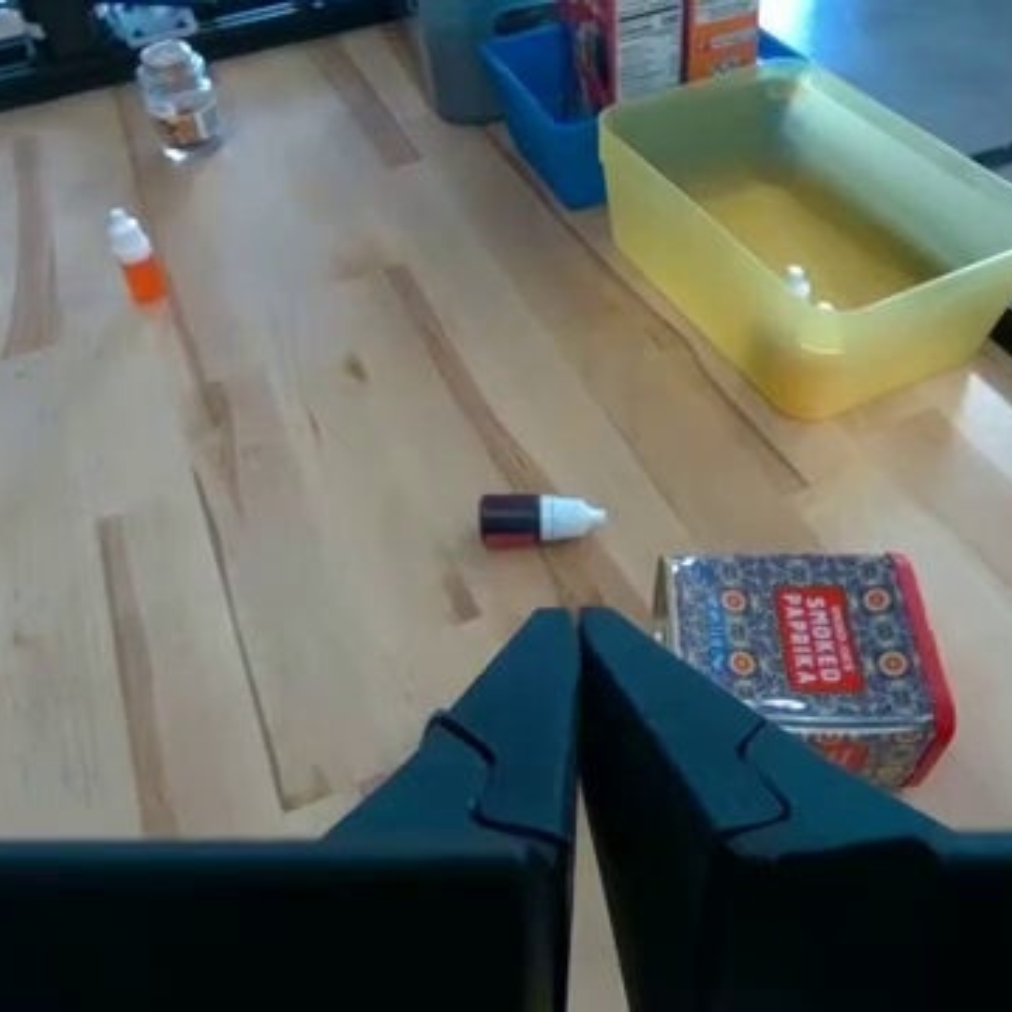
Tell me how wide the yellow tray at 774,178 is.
Around 20.7 cm.
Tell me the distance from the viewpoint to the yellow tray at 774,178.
Around 50.4 cm.
